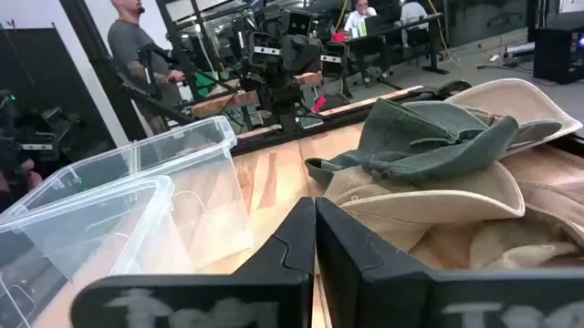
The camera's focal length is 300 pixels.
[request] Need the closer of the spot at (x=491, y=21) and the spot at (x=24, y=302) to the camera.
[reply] the spot at (x=24, y=302)
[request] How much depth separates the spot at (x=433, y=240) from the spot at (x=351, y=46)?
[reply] 167.0 inches
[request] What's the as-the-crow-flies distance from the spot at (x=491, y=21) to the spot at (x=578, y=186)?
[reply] 205.7 inches
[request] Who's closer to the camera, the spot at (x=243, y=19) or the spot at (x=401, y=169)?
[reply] the spot at (x=401, y=169)
